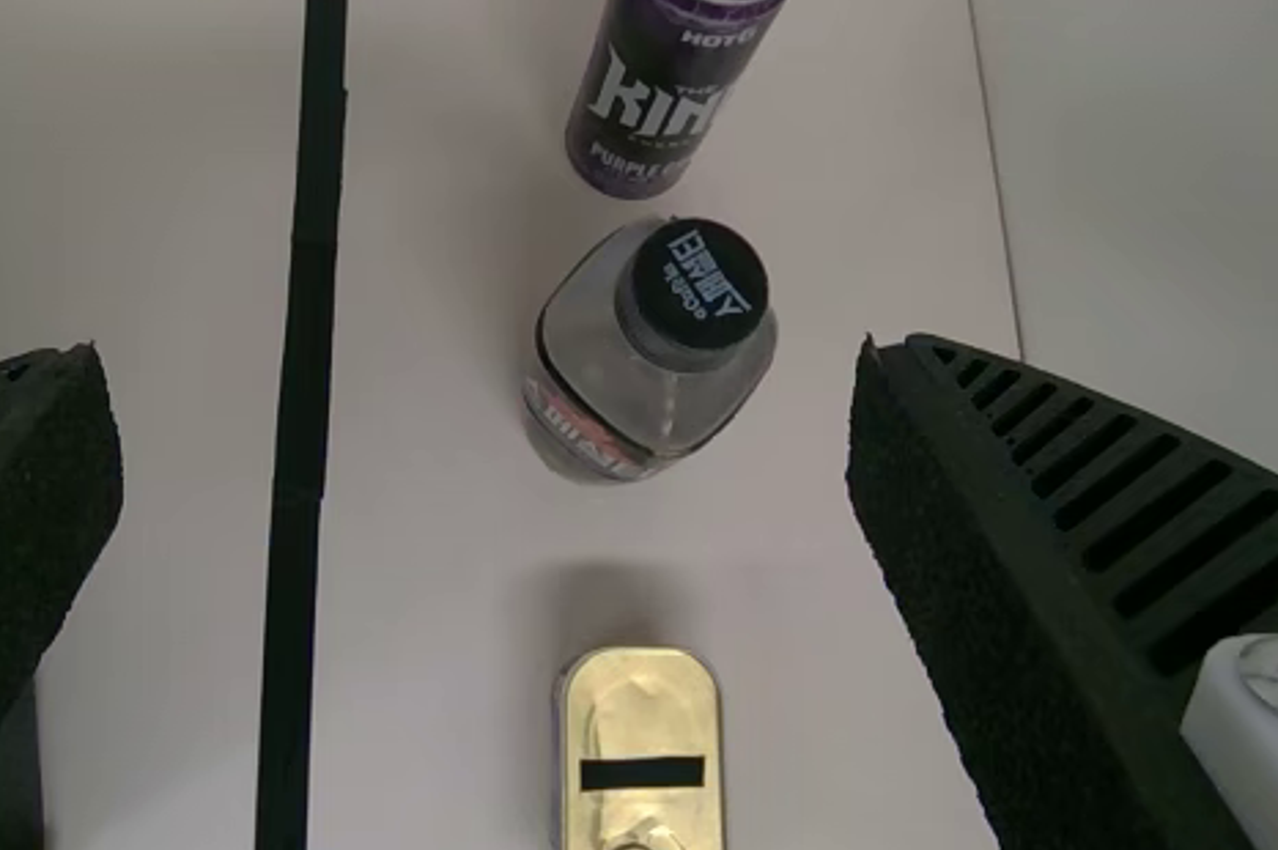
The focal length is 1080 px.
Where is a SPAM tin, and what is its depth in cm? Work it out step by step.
Position in the image: (643, 812)
Edge pixels: (558, 804), (725, 804)
Size in the image = 725 - 558 = 167 px
Physical size ≈ 5.6 cm
Distance from the camera = focal length × physical size / size in the image = 1080 × 5.6 / 167 = 36.2 cm
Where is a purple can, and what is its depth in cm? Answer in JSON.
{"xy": [684, 34], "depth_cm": 35.0}
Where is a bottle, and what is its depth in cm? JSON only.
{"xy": [654, 349], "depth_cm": 29.0}
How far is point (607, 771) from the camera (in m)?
0.36
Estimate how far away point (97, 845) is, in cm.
37.2
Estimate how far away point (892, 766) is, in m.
0.42
